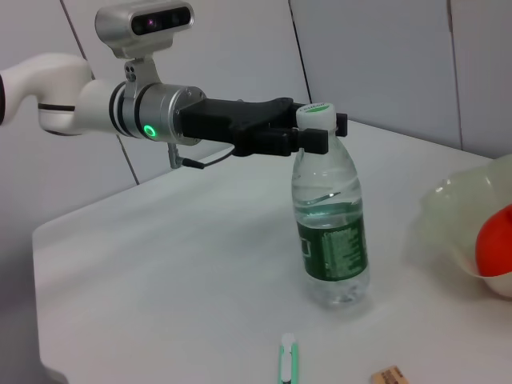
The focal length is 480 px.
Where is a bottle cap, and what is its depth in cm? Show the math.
Position in the image: (318, 115)
Opposite edges: (296, 116), (335, 116)
Size in the image = 335 - 296 = 39 px
Real size ~ 3.1 cm
Distance = focal length * real size / size in the image = 480 * 3.1 / 39 = 38.2 cm
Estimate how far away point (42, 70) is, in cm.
48.2
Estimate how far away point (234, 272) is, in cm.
56.0
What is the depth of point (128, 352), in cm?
48.2
